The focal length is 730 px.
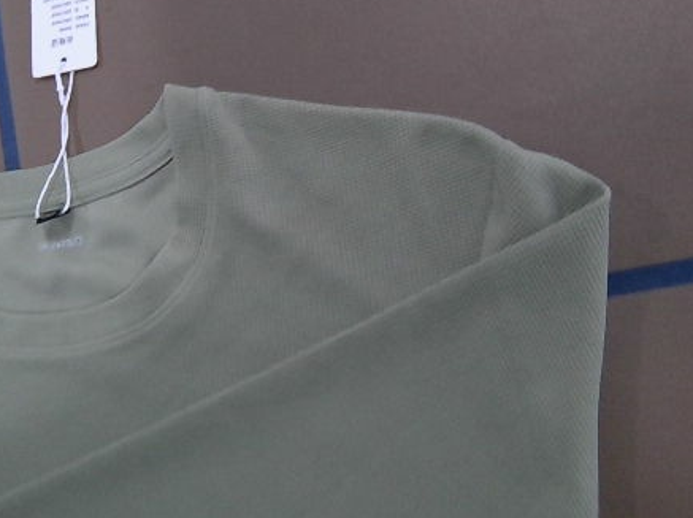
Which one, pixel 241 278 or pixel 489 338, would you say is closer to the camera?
pixel 489 338

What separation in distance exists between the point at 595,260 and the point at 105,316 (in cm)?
23.2

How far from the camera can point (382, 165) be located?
334mm

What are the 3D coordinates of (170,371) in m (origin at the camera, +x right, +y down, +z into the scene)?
(-0.086, 0.055, 0.355)

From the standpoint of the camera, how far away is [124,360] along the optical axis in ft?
1.187

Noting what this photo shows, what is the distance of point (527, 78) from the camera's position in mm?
323

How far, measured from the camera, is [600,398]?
312mm

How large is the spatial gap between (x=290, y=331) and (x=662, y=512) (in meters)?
0.169

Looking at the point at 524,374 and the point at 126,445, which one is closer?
the point at 524,374

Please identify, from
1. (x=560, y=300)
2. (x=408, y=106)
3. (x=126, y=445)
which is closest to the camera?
(x=560, y=300)

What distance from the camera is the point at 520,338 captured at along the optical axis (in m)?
0.313

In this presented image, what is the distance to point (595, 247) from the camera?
0.296m

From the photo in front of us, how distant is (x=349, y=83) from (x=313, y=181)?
0.162 ft

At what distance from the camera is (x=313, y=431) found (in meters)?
0.336

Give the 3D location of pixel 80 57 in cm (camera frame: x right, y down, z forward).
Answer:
(-14.1, -10.7, 37.8)

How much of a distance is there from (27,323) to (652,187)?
306mm

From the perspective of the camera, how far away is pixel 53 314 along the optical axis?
0.372 m

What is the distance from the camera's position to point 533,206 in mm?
314

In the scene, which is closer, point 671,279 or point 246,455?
point 671,279

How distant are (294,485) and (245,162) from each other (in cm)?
15.2

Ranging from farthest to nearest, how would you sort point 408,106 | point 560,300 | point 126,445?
point 126,445, point 408,106, point 560,300

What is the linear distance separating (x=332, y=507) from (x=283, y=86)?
0.646ft

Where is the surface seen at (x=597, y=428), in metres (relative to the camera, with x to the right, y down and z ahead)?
(0.100, 0.068, 0.304)
